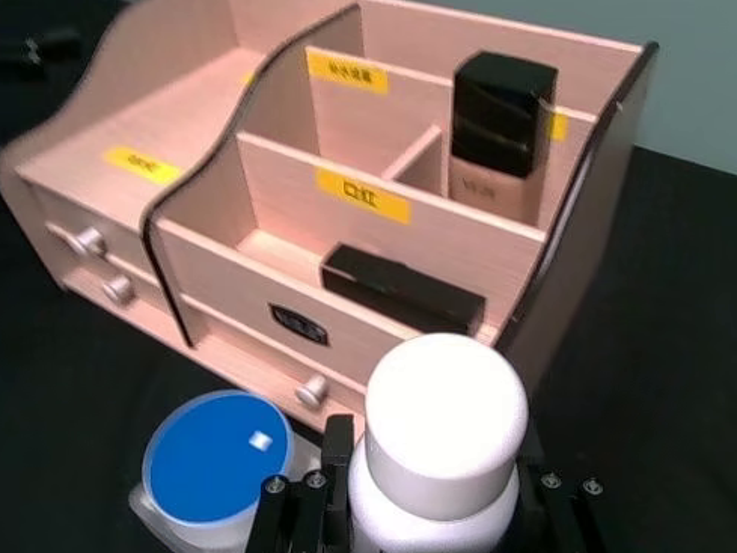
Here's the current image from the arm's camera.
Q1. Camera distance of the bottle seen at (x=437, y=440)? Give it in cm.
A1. 11.7

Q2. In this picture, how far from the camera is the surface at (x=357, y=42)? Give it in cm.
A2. 34.3

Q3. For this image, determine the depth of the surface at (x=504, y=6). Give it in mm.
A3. 454

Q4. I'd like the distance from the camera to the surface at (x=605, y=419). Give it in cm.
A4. 27.8

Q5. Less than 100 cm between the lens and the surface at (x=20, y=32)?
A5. Yes.

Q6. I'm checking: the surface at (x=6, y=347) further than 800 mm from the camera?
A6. No.

